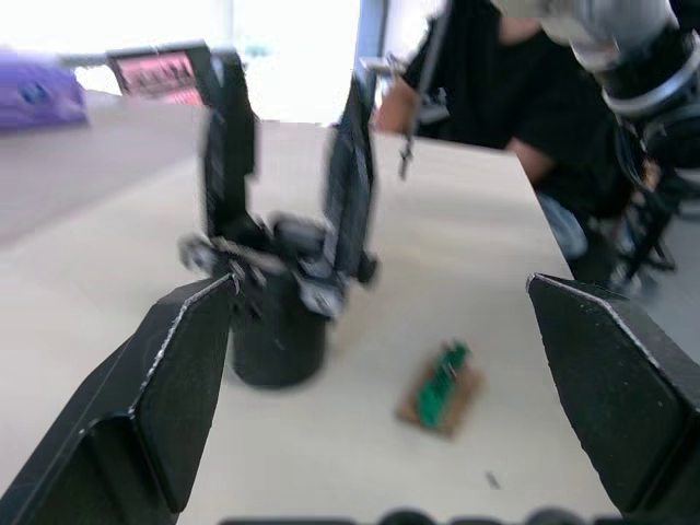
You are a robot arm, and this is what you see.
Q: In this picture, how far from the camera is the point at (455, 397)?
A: about 202 mm
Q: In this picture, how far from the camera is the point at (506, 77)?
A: about 848 mm
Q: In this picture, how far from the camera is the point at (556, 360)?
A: about 93 mm
